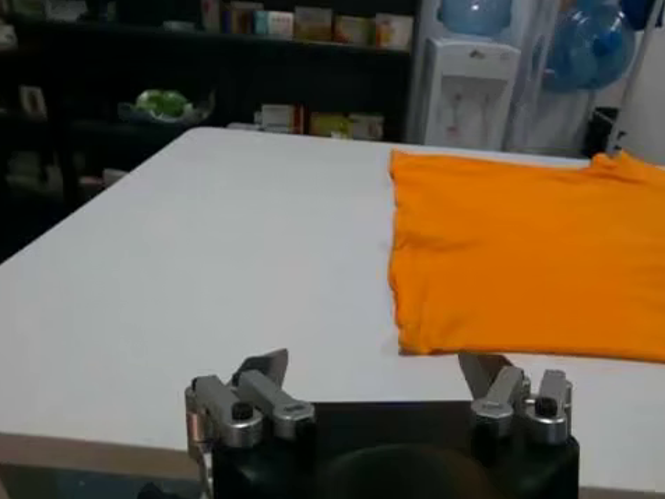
Input: The surface at (614,174) is how far from the camera in cm? Return JSON.
Output: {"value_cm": 65.8}
Input: The surface at (556,108) is further than the surface at (407,234) by how much in cm? Return JSON.
Output: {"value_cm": 151.3}
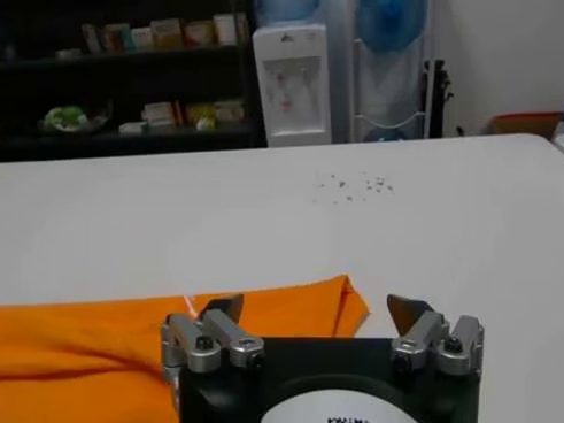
Input: The surface at (555,312) is how far from the camera in cm? Return JSON.
Output: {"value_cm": 31.5}
Input: The surface at (49,163) is further than the surface at (472,248) by how much in cm? Return JSON.
Output: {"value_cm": 37.6}
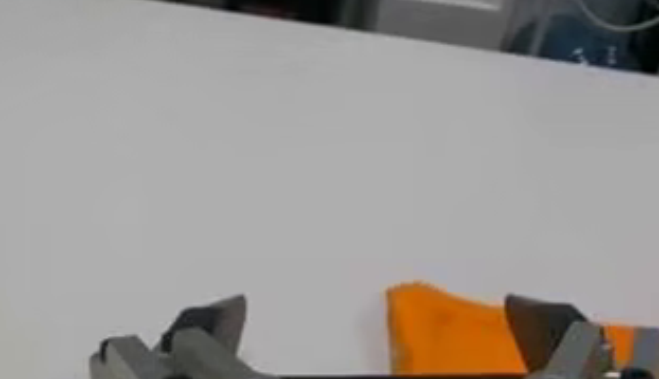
Input: The surface at (32,231) is how far from the camera in cm? Return JSON.
Output: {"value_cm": 27.8}
Input: The surface at (518,178) is further than the surface at (501,293) by how much in cm? Return JSON.
Output: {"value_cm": 6.9}
